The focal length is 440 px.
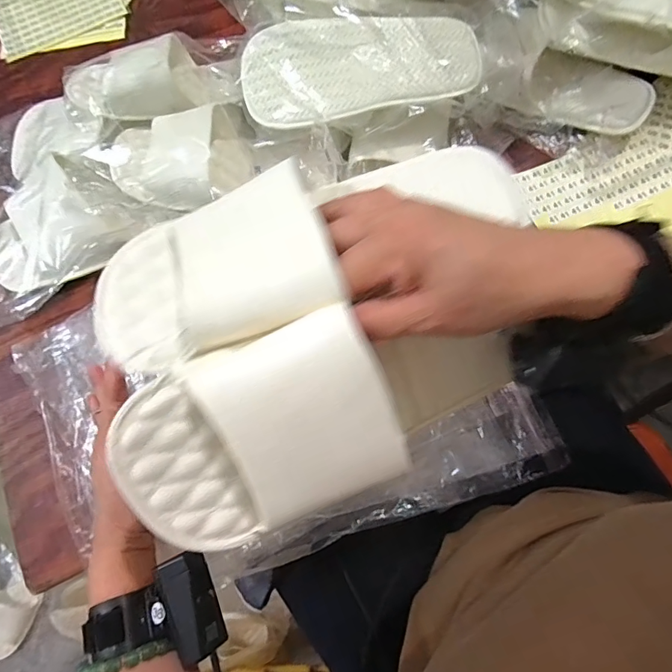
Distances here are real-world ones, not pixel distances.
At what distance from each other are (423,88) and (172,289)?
12.23 inches

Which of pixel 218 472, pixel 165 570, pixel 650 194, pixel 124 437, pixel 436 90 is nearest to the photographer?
pixel 124 437

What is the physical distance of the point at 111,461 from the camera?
22.1 cm

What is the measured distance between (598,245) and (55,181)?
0.484m

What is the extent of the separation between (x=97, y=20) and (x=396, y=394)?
680mm

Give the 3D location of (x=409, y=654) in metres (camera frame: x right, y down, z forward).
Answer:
(0.056, 0.241, 0.331)

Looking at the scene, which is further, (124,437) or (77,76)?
(77,76)

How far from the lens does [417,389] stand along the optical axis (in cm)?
27.7

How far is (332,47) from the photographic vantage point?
0.419 m

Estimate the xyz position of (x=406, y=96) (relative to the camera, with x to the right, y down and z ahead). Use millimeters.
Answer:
(67, -225, 413)

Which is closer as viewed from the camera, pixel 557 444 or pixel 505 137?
pixel 557 444

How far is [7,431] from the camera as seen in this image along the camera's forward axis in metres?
0.439

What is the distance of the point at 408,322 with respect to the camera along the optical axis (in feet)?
0.709

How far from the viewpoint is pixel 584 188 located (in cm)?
47.1

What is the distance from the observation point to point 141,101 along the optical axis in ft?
1.467

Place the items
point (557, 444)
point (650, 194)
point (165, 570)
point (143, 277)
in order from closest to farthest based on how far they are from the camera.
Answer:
point (143, 277) < point (165, 570) < point (557, 444) < point (650, 194)

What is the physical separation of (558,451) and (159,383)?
32.5 centimetres

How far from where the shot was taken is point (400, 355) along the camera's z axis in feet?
0.878

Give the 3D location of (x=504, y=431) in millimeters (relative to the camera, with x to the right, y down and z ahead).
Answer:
(148, 83, 385)

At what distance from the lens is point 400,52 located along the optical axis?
408mm

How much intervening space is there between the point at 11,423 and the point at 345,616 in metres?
0.392

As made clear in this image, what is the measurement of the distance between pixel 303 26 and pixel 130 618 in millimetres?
521

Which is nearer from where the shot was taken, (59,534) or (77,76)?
(59,534)
